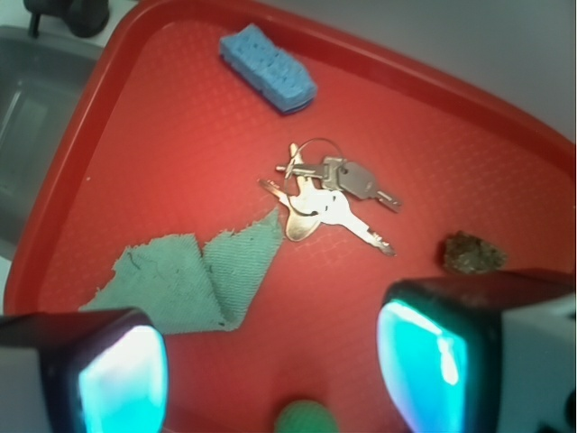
How much farther from the camera is pixel (395, 32) than pixel (23, 296), in cm?
about 3 cm
From this vantage point, how far off is pixel (268, 69), in cm?
about 19 cm
In this picture, how far from the camera is pixel (125, 225), in cm?
about 20 cm
Pixel (127, 269) — depth, in cm?
about 20 cm
What distance is pixel (551, 115) from the camera at, in cm?
about 21 cm
